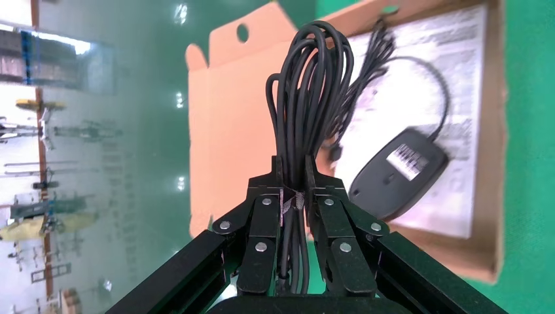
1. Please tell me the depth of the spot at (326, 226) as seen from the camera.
4.2 in
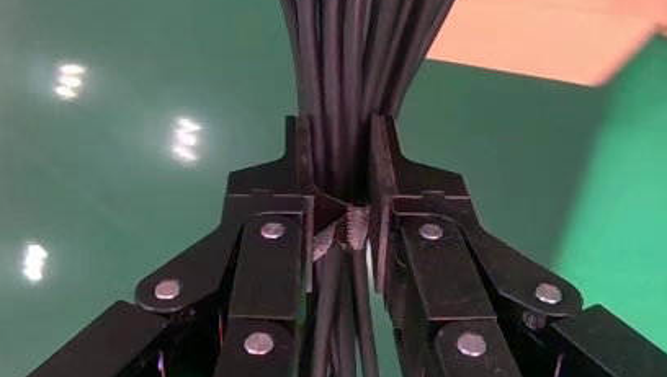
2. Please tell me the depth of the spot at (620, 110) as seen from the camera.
17.5 in
